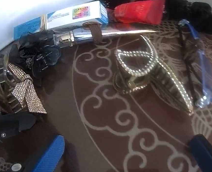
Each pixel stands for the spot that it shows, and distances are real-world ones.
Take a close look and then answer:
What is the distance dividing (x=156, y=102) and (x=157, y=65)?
3.4 cm

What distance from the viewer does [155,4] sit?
15.1 cm

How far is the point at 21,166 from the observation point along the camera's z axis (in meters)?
0.065

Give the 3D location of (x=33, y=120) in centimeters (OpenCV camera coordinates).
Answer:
(-7.0, 3.2, 13.0)

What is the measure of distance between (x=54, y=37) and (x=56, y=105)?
0.272 ft

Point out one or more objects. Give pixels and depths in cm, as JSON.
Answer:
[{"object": "table", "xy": [99, 168], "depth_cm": 10.4}]

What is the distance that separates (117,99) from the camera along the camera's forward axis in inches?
5.42

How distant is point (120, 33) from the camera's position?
0.599 feet

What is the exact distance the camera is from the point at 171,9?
0.201 m

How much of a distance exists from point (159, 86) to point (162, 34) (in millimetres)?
93

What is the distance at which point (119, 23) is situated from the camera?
19.0cm

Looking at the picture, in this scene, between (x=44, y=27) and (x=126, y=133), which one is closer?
(x=126, y=133)

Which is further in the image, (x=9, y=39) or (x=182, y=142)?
(x=9, y=39)

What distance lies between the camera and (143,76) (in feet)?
0.424

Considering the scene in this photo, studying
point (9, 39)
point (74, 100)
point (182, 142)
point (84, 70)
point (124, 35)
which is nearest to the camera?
point (182, 142)

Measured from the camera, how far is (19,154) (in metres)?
0.118

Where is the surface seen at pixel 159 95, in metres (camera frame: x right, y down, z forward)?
(0.049, 0.009, 0.133)

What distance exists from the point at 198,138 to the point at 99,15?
0.504ft
